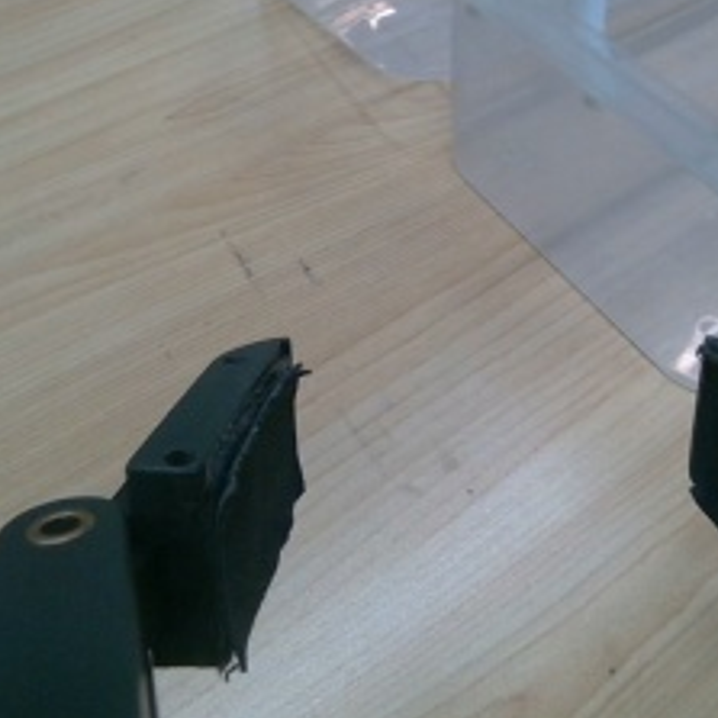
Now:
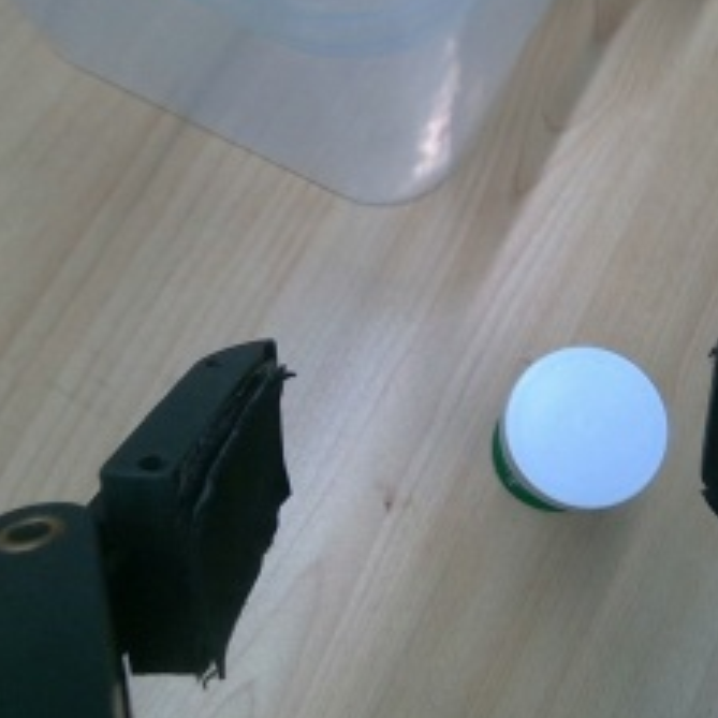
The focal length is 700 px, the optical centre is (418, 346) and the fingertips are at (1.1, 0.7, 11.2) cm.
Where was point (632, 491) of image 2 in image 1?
out of view
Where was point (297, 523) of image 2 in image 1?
[501, 656]
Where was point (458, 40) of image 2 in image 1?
out of view
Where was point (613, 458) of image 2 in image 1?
out of view
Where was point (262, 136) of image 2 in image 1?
[603, 289]
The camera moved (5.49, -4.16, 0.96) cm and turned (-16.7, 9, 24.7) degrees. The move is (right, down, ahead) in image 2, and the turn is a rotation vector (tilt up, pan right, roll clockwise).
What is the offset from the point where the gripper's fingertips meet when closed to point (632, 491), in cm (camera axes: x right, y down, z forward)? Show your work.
In image 1: out of view, so can't triangulate
Depth by eye ≈ 16.7 cm
Right of the camera = (x − centre x) × depth ÷ focal length = (632 − 418) × 16.7 ÷ 700 = 5.1 cm
Down from the camera = (y − centre y) × depth ÷ focal length = (491 − 346) × 16.7 ÷ 700 = 3.5 cm
Offset = (right, down, depth) − fingertips = (5.1, 3.5, 16.7) − (1.1, 0.7, 11.2) = (4.0, 2.8, 5.5) cm
Between the fingers? no
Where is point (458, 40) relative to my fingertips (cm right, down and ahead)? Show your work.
In image 1: out of view, so can't triangulate
Depth by eye ≈ 17.3 cm
Right of the camera = (x − centre x) × depth ÷ focal length = (458 − 418) × 17.3 ÷ 700 = 1.0 cm
Down from the camera = (y − centre y) × depth ÷ focal length = (40 − 346) × 17.3 ÷ 700 = -7.6 cm
Offset = (right, down, depth) − fingertips = (1.0, -7.6, 17.3) − (1.1, 0.7, 11.2) = (-0.1, -8.3, 6.1) cm
Between the fingers? no
